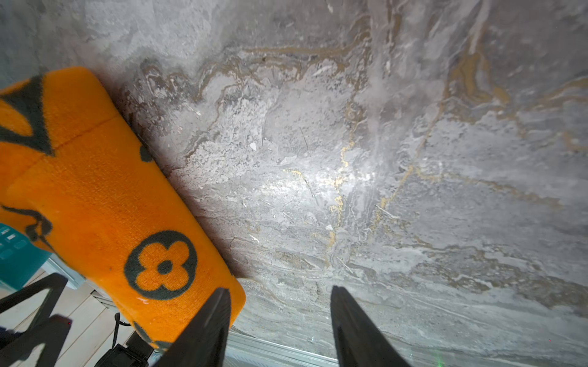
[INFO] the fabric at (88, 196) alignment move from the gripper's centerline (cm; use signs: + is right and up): [-14.3, 1.2]
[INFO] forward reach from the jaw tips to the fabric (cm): 6.5
